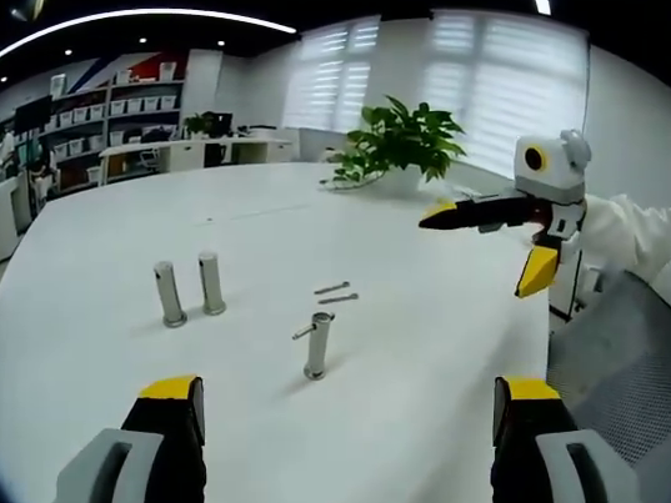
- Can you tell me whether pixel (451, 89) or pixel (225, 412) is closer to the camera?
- Pixel (225, 412)
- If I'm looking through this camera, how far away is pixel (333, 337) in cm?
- 25 cm
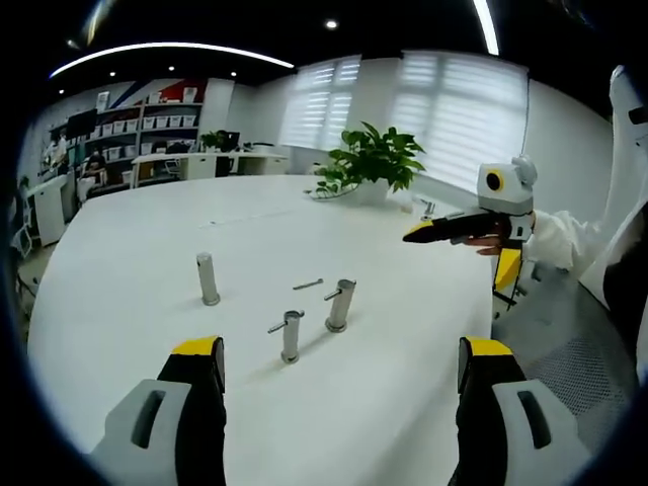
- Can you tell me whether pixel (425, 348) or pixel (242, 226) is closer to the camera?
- Pixel (425, 348)
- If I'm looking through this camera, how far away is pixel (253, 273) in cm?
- 31 cm
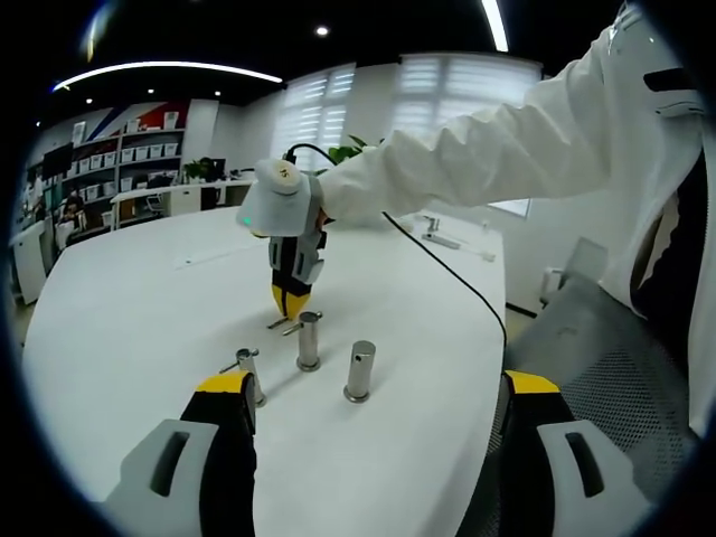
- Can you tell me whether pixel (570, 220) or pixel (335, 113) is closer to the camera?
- Pixel (570, 220)
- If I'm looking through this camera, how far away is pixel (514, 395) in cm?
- 8 cm
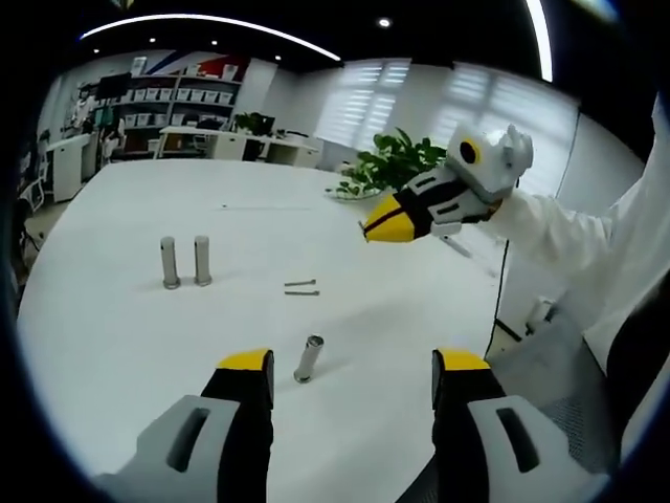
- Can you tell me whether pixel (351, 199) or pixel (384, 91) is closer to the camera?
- Pixel (351, 199)
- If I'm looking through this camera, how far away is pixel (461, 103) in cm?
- 194 cm
